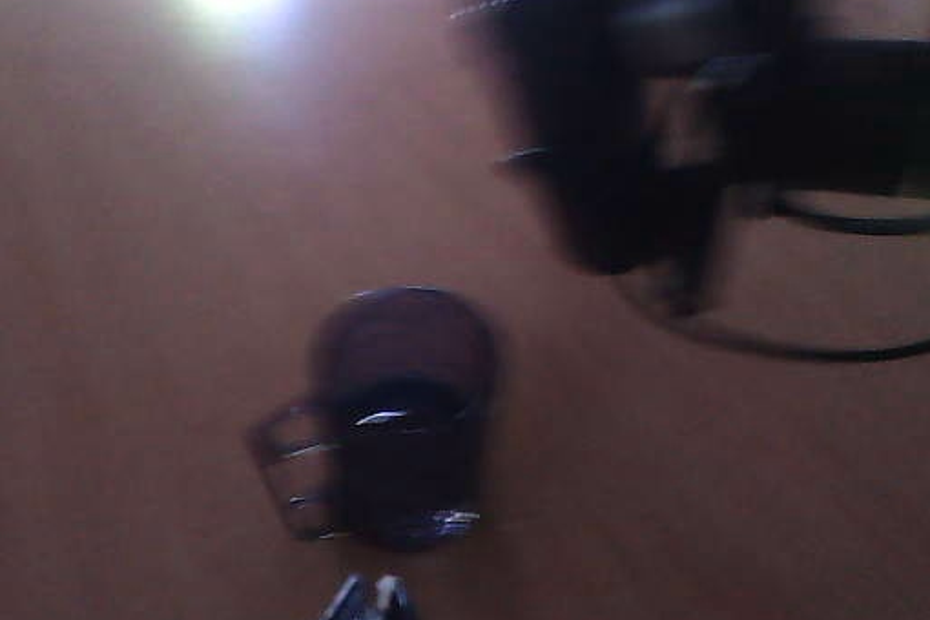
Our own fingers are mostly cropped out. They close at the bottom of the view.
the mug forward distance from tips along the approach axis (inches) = 5.1
